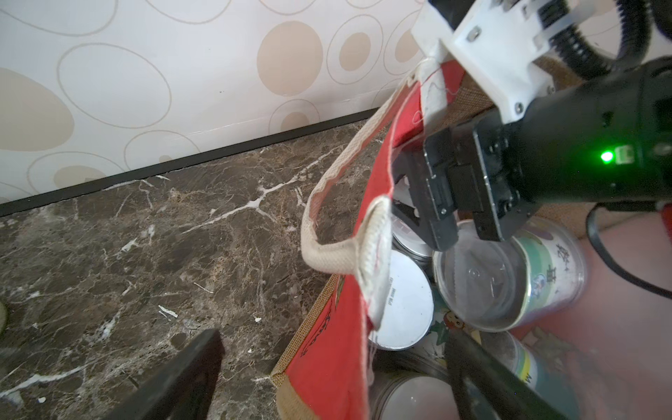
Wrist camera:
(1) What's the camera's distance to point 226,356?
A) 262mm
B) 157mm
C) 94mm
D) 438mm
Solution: A
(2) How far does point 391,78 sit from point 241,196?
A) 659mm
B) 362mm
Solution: B
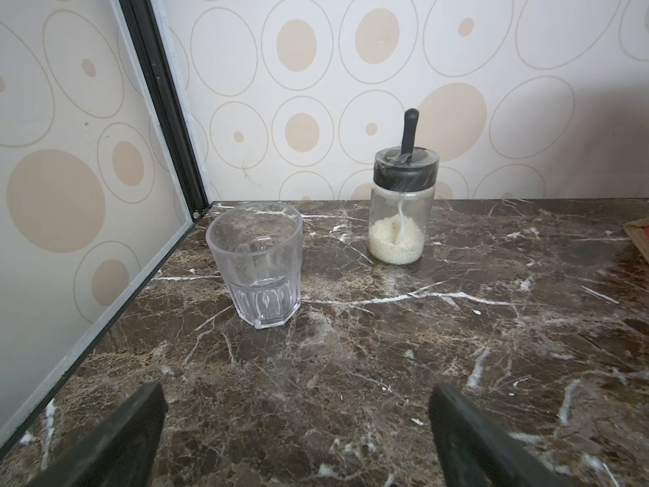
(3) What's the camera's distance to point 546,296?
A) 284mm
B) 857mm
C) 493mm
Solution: A
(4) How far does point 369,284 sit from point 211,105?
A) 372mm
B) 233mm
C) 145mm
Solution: A
